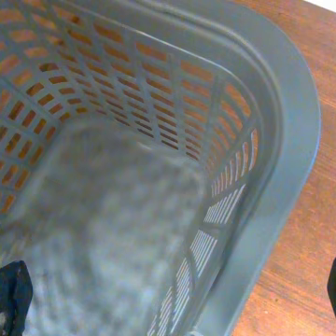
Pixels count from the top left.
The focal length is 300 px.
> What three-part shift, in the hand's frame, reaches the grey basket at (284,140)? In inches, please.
Right by 1.9in, up by 0.9in, forward by 2.4in
